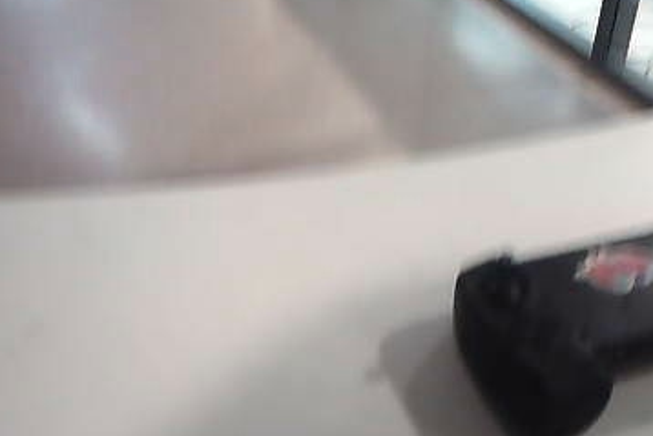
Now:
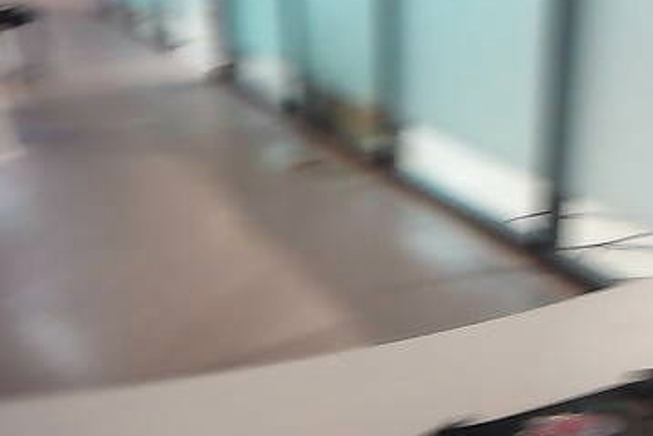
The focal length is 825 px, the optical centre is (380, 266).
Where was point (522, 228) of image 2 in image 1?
[583, 34]
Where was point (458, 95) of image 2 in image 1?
out of view
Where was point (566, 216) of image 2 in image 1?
[630, 23]
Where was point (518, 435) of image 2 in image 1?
[566, 273]
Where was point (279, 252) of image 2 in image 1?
[321, 43]
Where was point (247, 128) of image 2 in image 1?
out of view
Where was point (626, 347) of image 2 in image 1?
out of view
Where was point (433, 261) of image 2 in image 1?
[482, 63]
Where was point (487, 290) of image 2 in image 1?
[537, 98]
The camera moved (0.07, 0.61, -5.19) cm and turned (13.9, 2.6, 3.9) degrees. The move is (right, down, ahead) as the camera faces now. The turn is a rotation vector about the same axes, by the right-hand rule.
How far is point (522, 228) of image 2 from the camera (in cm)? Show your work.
Match in image 1: (583, 34)
Lens distortion: small
Corrected for the turn = (583, 34) rotated by (-13.9, -2.6, -3.9) degrees = (528, 230)
Parallax in x = 528 - 522 = 6 px, too small to triangulate
Estimated depth ≈ 275.0 cm
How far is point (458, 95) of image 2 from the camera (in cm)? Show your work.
Match in image 1: out of view, so can't triangulate
Estimated depth ≈ 297.6 cm
